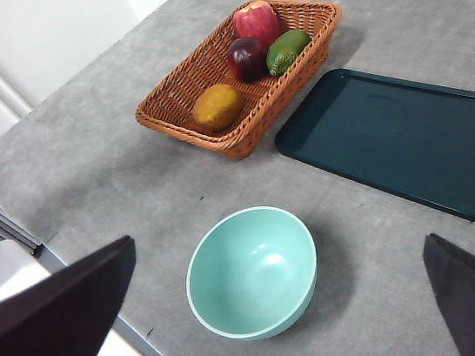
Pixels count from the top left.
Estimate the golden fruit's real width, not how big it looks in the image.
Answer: 7.0 cm
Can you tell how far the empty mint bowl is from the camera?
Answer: 38.7 cm
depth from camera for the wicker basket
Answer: 57.9 cm
